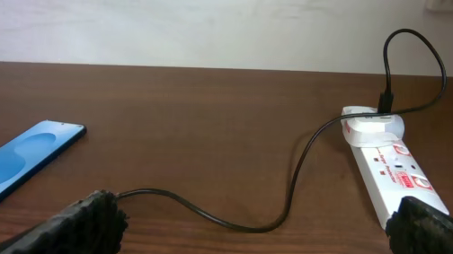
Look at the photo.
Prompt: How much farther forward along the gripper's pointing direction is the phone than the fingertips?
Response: About 19.8 centimetres

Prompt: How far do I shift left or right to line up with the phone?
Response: Left 29.0 centimetres

